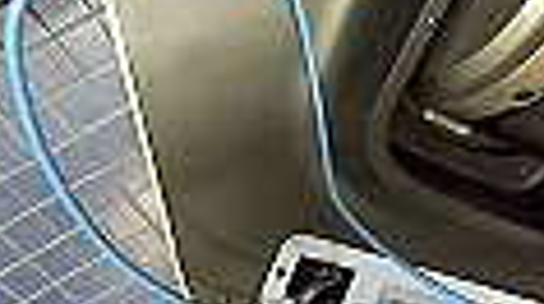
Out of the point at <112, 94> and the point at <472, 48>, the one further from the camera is the point at <112, 94>.
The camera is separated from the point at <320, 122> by 227 mm.
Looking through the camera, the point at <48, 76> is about 541 mm away.
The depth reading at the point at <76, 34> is 530 mm.
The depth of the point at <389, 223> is 255 mm.
